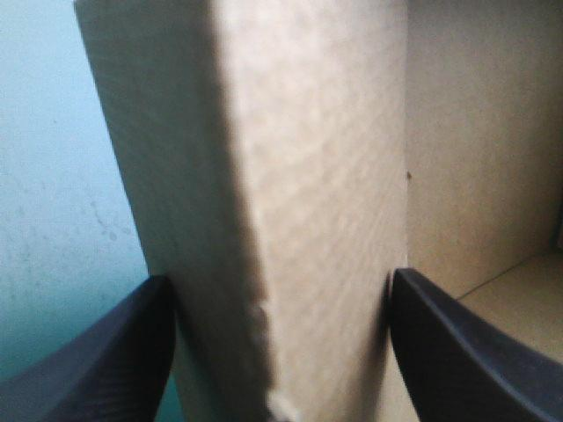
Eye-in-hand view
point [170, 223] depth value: 100 mm
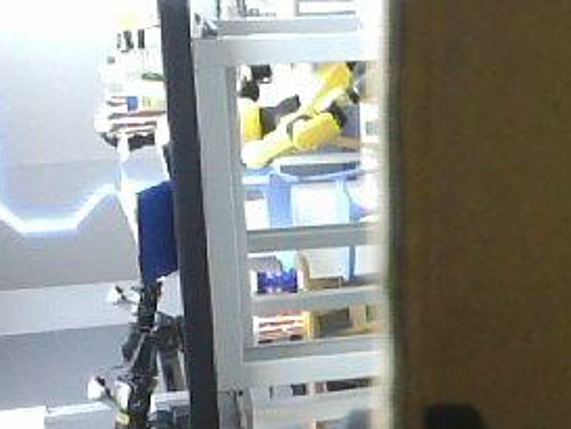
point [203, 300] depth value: 1874 mm
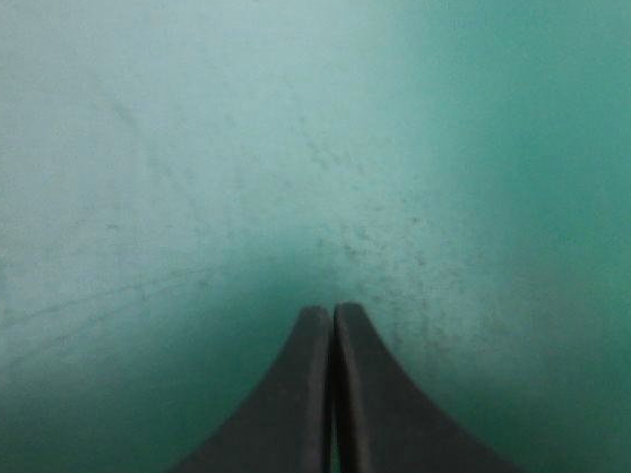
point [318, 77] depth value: 329 mm
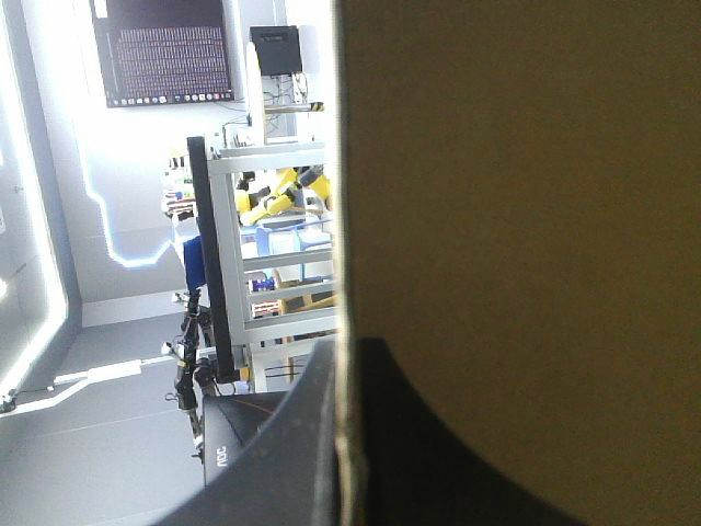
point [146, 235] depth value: 5347 mm
